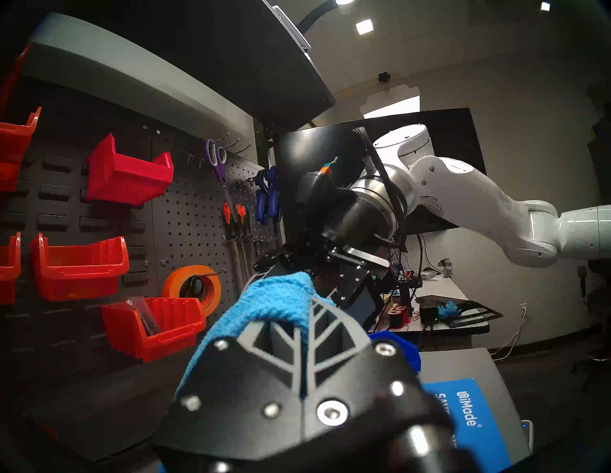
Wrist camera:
The camera's distance to the point at [163, 398] comes out to thirty-seven centimetres.
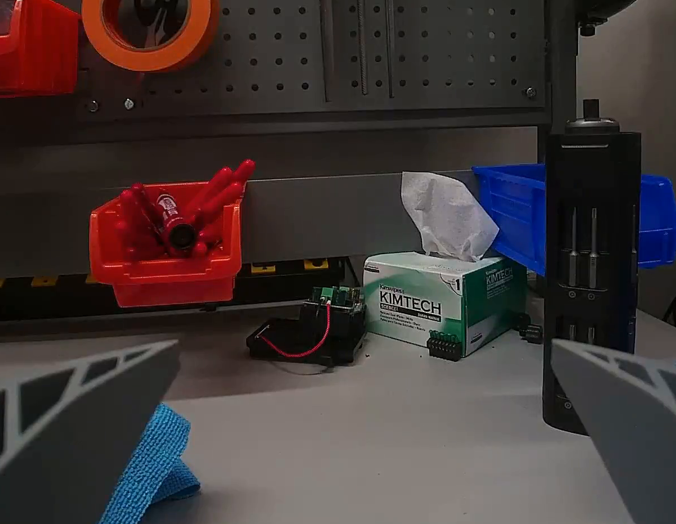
The camera's distance to the point at [154, 265] comes out to thirty-nine centimetres.
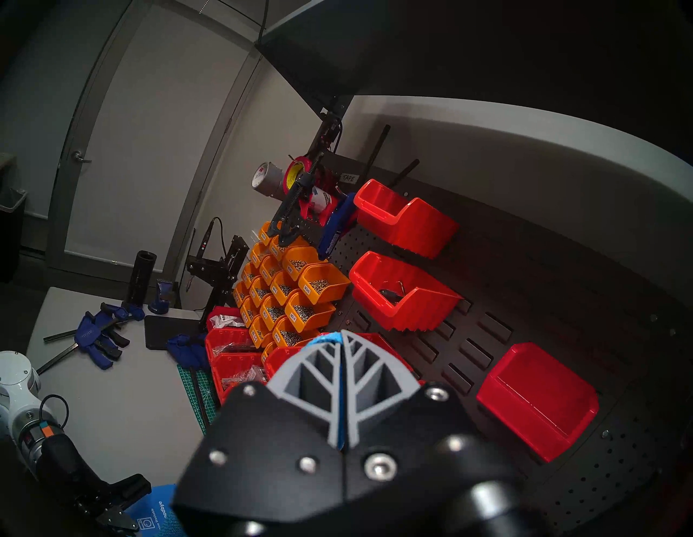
The camera's distance to the point at [598, 233] comes out to thirty-seven centimetres.
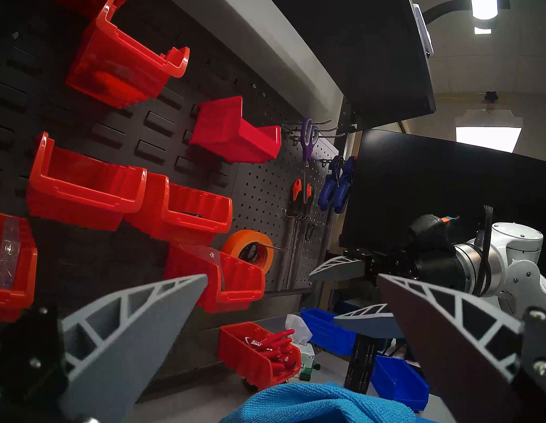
The camera's distance to the point at [417, 56] comes out to fifty-eight centimetres.
